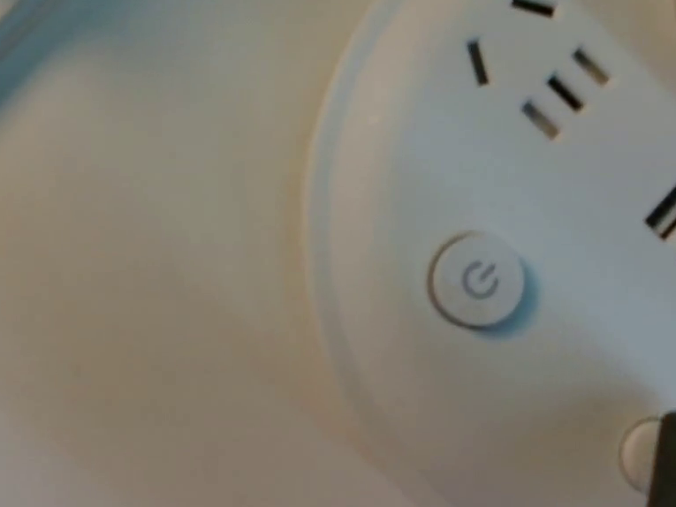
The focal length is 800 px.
From the lens, the point at (225, 143) is about 6.3 inches away.
The point at (625, 501) appears at a camera distance of 5.0 inches.
Taking depth into account, the point at (673, 33) and the point at (225, 143) are 3.3 inches apart.
When the point at (632, 289) and the point at (84, 462) are compared by distance to the camera, the closer is the point at (632, 289).
The point at (26, 71) appears at a camera distance of 6.3 inches.
The point at (632, 289) and the point at (130, 71) sit about 4.0 inches from each other.
